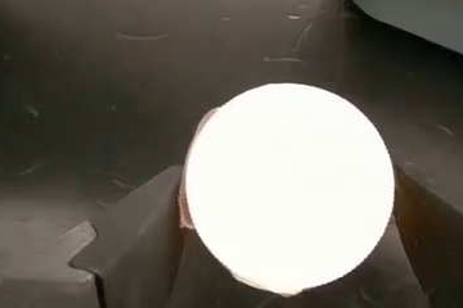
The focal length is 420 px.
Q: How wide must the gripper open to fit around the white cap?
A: roughly 45 mm
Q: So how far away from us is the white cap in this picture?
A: I'd say 91 mm.
